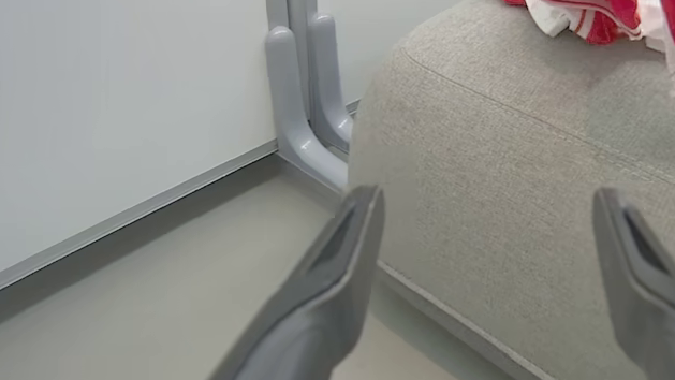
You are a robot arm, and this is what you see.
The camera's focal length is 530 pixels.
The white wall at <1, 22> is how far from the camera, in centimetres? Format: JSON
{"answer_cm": 54.8}
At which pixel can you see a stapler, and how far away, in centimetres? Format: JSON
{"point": null, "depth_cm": null}
